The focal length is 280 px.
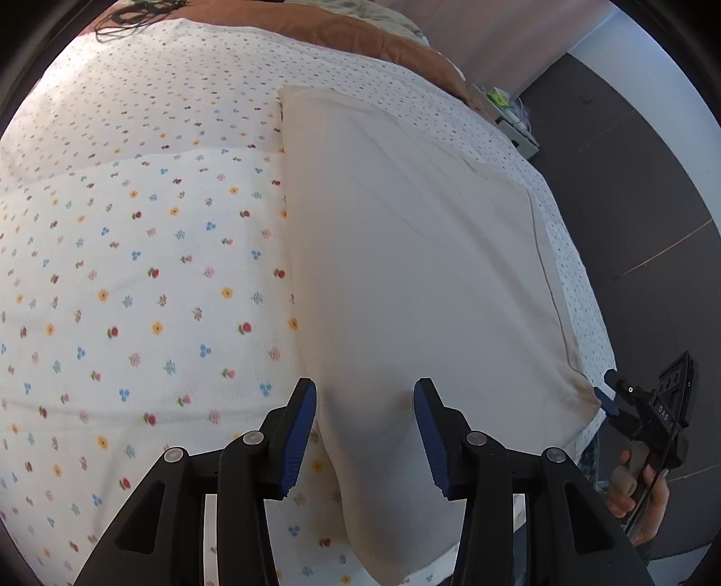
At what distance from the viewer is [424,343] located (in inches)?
6.38

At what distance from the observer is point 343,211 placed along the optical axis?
17.3cm

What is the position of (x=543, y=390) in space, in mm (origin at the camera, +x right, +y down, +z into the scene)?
(166, 70, 208)

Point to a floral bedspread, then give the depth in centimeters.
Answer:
(134,270), 12.3 centimeters

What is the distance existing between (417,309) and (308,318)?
67 millimetres

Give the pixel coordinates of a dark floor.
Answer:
[631,203]

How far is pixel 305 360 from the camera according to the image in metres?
0.151

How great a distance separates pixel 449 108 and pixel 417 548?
75.7 cm

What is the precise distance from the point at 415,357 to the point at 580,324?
0.427 metres

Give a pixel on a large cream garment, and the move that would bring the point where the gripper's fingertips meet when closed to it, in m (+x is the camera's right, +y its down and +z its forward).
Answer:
[405, 252], offset (0.030, -0.076, 0.052)

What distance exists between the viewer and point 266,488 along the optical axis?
6.2cm

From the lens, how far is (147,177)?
14.6cm

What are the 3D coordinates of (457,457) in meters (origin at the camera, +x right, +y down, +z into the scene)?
(0.028, 0.042, 0.071)

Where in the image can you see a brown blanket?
[370,35]

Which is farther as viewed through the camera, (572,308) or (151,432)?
(572,308)

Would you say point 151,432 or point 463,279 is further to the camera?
point 463,279

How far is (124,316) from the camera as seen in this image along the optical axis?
0.112 m

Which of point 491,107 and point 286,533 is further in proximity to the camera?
point 491,107

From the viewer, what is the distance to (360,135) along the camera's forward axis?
22.1cm

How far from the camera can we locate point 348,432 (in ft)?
0.424

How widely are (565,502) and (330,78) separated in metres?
0.526
